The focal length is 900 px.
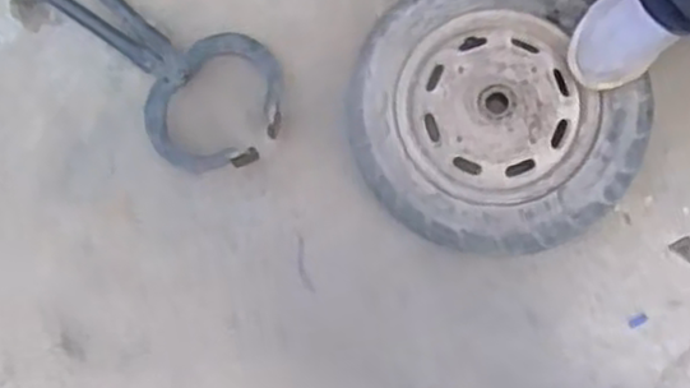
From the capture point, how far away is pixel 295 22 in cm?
132.8

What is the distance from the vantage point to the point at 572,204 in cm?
123.0

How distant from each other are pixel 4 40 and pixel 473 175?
2.422ft

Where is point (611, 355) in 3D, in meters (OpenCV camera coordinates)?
(0.369, 0.225, 1.298)

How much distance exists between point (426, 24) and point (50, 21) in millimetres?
572

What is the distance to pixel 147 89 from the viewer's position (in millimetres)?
1311

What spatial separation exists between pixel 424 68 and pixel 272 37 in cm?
23.5

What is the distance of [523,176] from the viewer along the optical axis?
49.14 inches

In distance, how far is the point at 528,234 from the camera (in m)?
1.235

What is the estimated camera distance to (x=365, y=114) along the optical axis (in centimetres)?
124.7

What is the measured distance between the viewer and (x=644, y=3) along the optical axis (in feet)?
3.929

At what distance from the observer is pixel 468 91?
4.083 feet

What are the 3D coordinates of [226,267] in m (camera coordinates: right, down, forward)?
(-0.178, 0.110, 1.338)

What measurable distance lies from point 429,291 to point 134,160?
478 millimetres

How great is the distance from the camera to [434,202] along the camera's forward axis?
1239mm

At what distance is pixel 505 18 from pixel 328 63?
0.256 m

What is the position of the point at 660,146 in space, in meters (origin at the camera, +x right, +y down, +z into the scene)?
(0.437, -0.067, 1.309)

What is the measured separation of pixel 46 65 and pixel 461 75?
620mm
